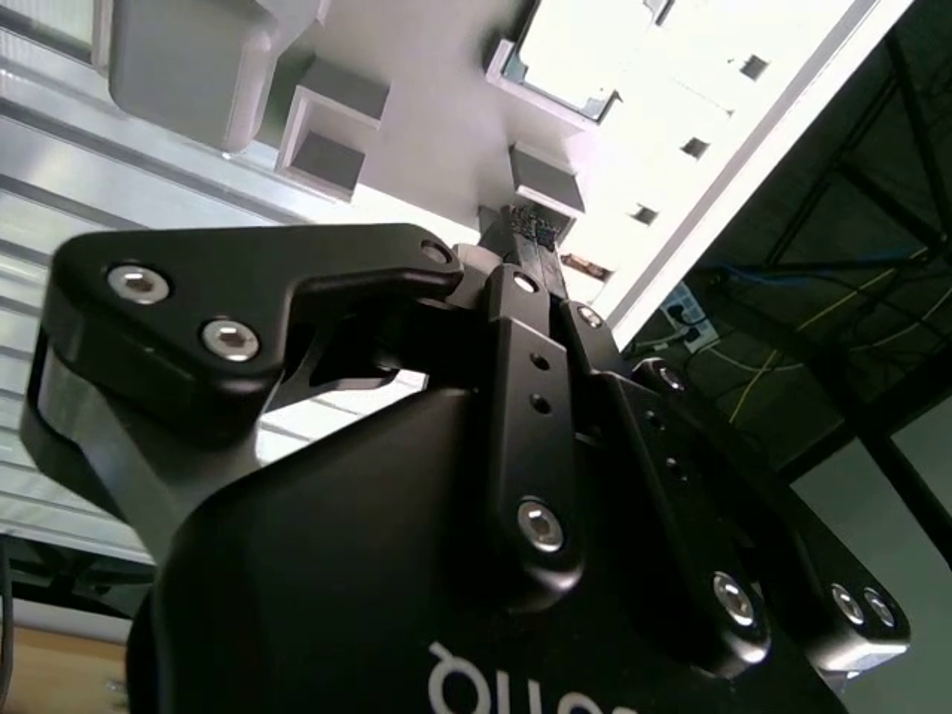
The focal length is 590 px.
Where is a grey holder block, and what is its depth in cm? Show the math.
Location: (546, 185)
Endpoints: (510, 166), (582, 202)
Apparent size = sqrt((582 - 510)**2 + (202 - 166)**2) = 80 px
Actual size ~ 3.5 cm
Depth = focal length * actual size / apparent size = 590 * 3.5 / 80 = 25.8 cm
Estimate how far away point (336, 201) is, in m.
0.29
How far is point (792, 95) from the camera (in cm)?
26.5
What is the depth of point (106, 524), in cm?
46.5
